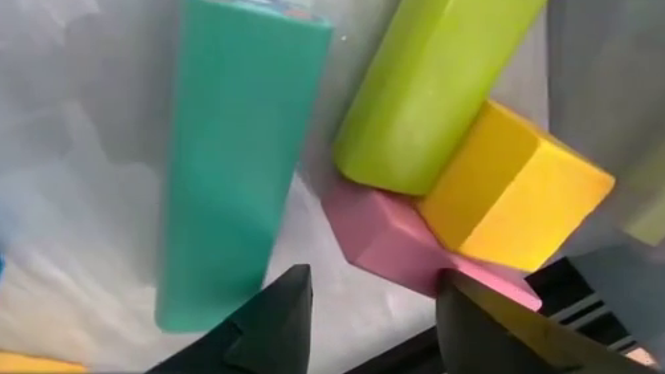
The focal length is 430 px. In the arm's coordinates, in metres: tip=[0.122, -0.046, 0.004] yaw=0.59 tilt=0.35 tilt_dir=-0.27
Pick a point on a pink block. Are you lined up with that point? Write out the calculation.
Pink block: at (391, 242)
Where the gripper would land: (353, 237)
Offset right in the image ≈ 0.002 m
Offset up in the image ≈ 0.016 m
Image right, in the arm's axes = (cos(yaw), sin(yaw)) = (cos(0.59), sin(0.59)) = (0.831, 0.556)
Image up, in the arm's axes = (-sin(yaw), cos(yaw)) = (-0.556, 0.831)
Move = offset right × image right + offset up × image up = 0.002 × (0.831, 0.556) + 0.016 × (-0.556, 0.831) = (-0.007, 0.014) m
Target = tip + move = (0.122, -0.046) + (-0.007, 0.014) = (0.115, -0.032) m
Length of the move = √((-0.007)² + 0.014²) = 0.016 m
Lined up (within 0.02 m)? 0.016 < 0.02, so yes
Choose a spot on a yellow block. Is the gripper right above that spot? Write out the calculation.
Yellow block: at (510, 188)
Where the gripper would land: (353, 237)
Offset right in the image ≈ 0.026 m
Offset up in the image ≈ 0.028 m
Image right, in the arm's axes = (cos(yaw), sin(yaw)) = (cos(0.59), sin(0.59)) = (0.831, 0.556)
Image up, in the arm's axes = (-sin(yaw), cos(yaw)) = (-0.556, 0.831)
Move = offset right × image right + offset up × image up = 0.026 × (0.831, 0.556) + 0.028 × (-0.556, 0.831) = (0.006, 0.038) m
Target = tip + move = (0.122, -0.046) + (0.006, 0.038) = (0.128, -0.008) m
Length of the move = √(0.006² + 0.038²) = 0.038 m
Lined up (within 0.02 m)? 0.038 ≥ 0.02, so no
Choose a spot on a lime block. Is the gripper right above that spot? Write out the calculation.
Lime block: at (439, 78)
Where the gripper would land: (353, 237)
Offset right in the image ≈ 0.012 m
Offset up in the image ≈ 0.050 m
Image right, in the arm's axes = (cos(yaw), sin(yaw)) = (cos(0.59), sin(0.59)) = (0.831, 0.556)
Image up, in the arm's axes = (-sin(yaw), cos(yaw)) = (-0.556, 0.831)
Move = offset right × image right + offset up × image up = 0.012 × (0.831, 0.556) + 0.050 × (-0.556, 0.831) = (-0.018, 0.048) m
Target = tip + move = (0.122, -0.046) + (-0.018, 0.048) = (0.104, 0.002) m
Length of the move = √((-0.018)² + 0.048²) = 0.051 m
Lined up (within 0.02 m)? 0.051 ≥ 0.02, so no
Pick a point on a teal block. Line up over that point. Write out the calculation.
Teal block: at (239, 157)
Where the gripper would land: (353, 237)
Offset right in the image ≈ -0.029 m
Offset up in the image ≈ 0.038 m
Image right, in the arm's axes = (cos(yaw), sin(yaw)) = (cos(0.59), sin(0.59)) = (0.831, 0.556)
Image up, in the arm's axes = (-sin(yaw), cos(yaw)) = (-0.556, 0.831)
Move = offset right × image right + offset up × image up = -0.029 × (0.831, 0.556) + 0.038 × (-0.556, 0.831) = (-0.045, 0.015) m
Target = tip + move = (0.122, -0.046) + (-0.045, 0.015) = (0.077, -0.031) m
Length of the move = √((-0.045)² + 0.015²) = 0.047 m
Lined up before moving (within 0.02 m)? 0.047 ≥ 0.02, so no
